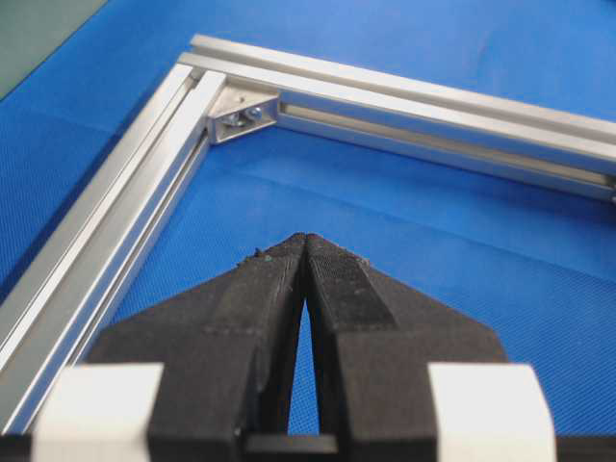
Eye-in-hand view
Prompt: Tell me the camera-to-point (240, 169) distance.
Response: The camera is 0.313 m from point (240, 169).

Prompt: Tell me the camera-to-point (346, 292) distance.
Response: The camera is 0.096 m from point (346, 292).

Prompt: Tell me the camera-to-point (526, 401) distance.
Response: The camera is 0.062 m from point (526, 401).

